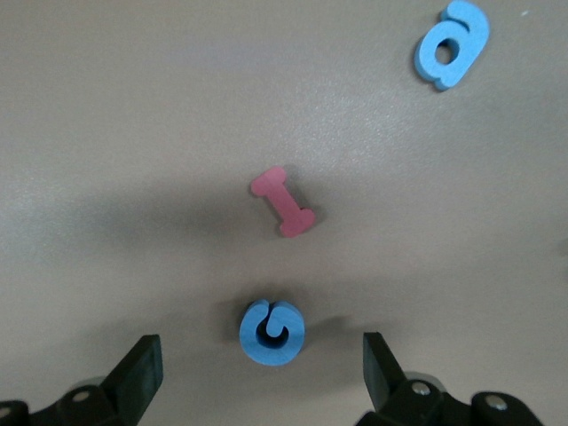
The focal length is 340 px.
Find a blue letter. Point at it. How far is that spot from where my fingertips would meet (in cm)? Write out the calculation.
Where the fingertips would meet: pixel (263, 339), depth ≈ 16.4 cm
Blue letter: pixel (462, 28), depth ≈ 14.6 cm
Forward = object depth − fingertip depth = 14.6 − 16.4 = -1.8 cm
Right of the fingertips ≈ 8.6 cm
Down from the fingertips ≈ -13.9 cm
Total distance = √(forward² + right² + down²) = √((-1.8)² + 8.6² + (-13.9)²) = 16.4 cm
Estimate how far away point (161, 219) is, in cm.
16.6
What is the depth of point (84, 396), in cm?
10.2
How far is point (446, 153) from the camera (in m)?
0.160
